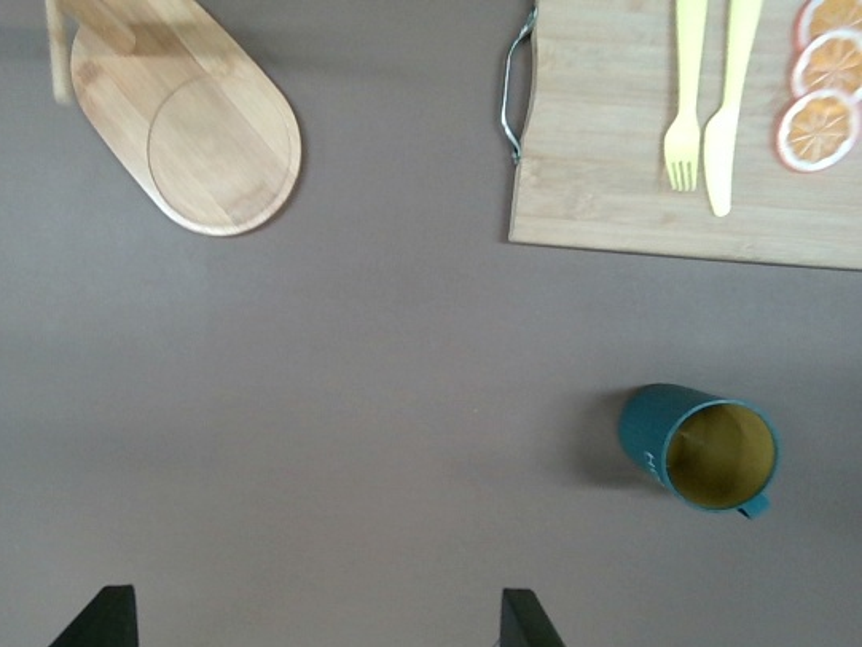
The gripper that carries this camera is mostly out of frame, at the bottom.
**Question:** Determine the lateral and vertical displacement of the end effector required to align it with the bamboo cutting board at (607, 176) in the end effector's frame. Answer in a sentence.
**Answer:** The in-plane displacement from the gripper axis to the bamboo cutting board at (607, 176) amounts to 8.2 inches right and 7.9 inches up.

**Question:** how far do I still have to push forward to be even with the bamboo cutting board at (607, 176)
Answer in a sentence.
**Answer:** The bamboo cutting board at (607, 176) is 13.4 inches ahead.

